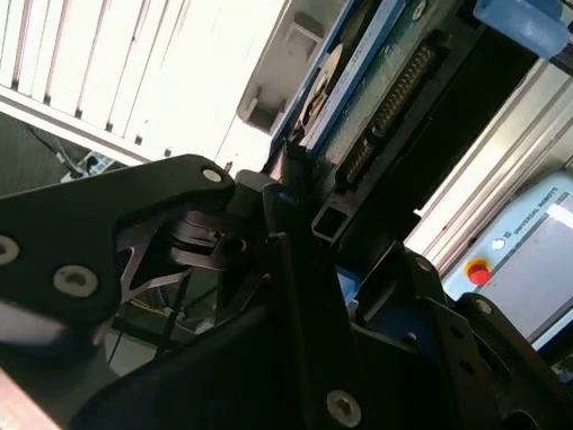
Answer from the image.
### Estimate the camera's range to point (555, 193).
564 mm

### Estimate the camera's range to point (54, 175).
1591 mm

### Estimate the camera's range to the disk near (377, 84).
125 mm

